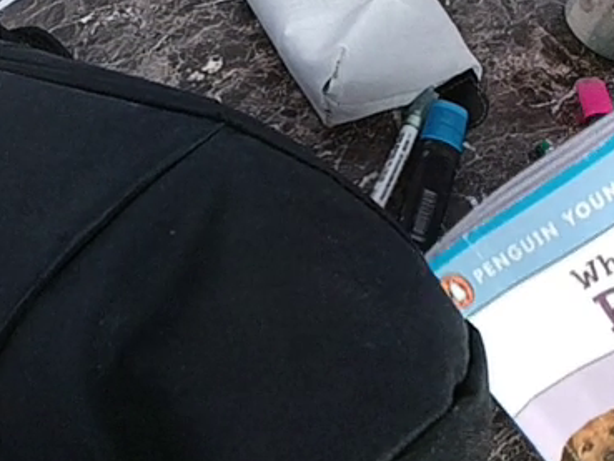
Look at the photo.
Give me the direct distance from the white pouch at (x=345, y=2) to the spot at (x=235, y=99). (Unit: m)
Roughly 0.094m

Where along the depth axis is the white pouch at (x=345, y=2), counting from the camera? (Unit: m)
Roughly 0.343m

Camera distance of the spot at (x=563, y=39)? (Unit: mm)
Roughly 422mm

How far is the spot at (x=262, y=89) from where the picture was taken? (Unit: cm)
Roughly 36.7cm

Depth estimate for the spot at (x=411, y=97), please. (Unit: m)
Roughly 0.353m

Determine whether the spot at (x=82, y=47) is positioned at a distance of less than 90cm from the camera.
Yes

